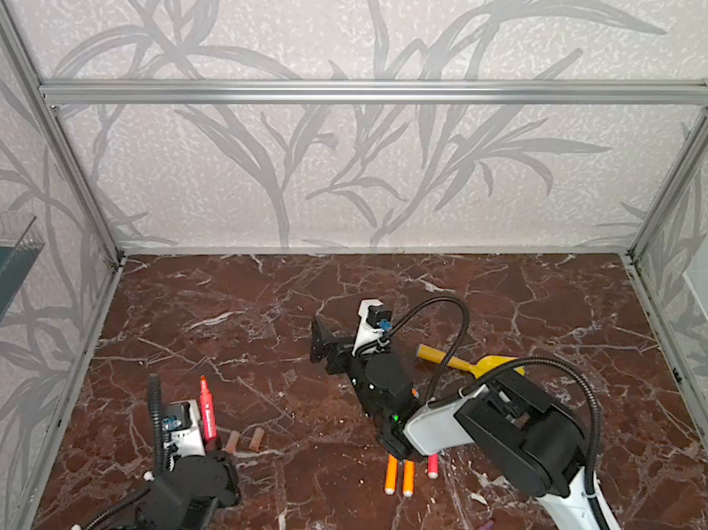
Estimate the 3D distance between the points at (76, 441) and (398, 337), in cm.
61.0
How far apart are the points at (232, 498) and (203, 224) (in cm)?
70.9
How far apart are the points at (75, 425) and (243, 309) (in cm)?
37.1
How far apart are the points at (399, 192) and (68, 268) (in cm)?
69.3
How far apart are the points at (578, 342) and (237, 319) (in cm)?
68.0
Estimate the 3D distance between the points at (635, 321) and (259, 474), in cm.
80.2
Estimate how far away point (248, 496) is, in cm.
89.0
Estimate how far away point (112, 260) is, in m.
1.262
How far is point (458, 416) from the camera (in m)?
0.628
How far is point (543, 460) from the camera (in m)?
0.586
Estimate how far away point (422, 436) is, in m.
0.772
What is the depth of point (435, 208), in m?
1.201
